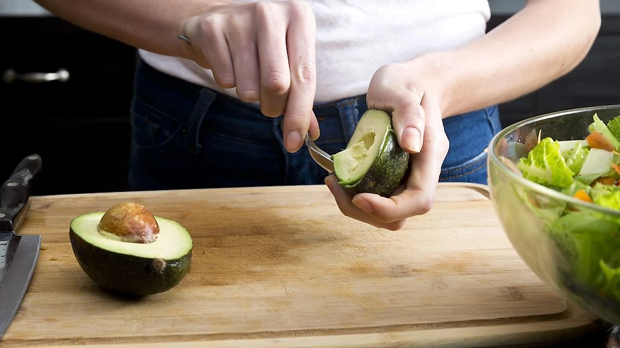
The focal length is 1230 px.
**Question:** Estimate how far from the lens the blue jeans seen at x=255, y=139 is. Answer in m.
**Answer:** 1.140 m

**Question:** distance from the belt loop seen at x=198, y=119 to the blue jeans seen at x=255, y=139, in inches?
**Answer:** 2.2 in

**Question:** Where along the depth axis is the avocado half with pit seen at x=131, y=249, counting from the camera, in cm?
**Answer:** 88.1 cm

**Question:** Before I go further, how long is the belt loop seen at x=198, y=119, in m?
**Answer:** 0.060 m

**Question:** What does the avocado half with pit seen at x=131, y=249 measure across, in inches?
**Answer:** 2.5 in

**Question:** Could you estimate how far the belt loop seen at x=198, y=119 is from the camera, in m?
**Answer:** 1.144 m

